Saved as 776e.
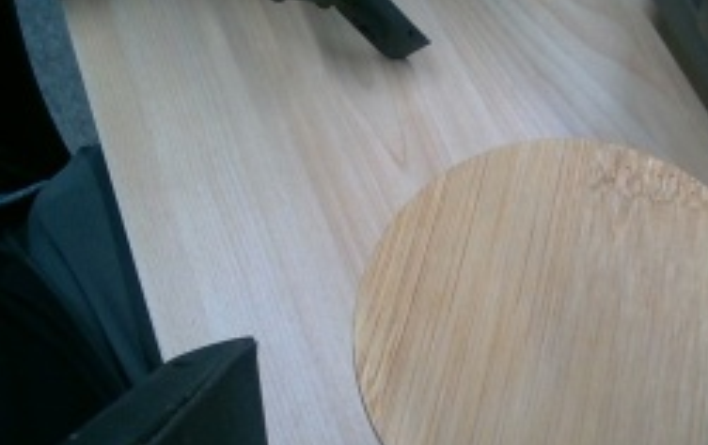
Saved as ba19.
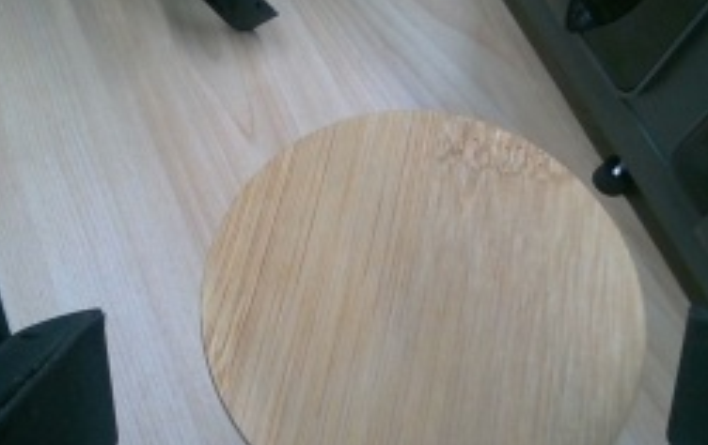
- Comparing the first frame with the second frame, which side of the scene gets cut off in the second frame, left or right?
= left
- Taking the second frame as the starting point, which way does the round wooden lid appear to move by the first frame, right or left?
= right
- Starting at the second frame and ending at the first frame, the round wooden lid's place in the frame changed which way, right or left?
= right
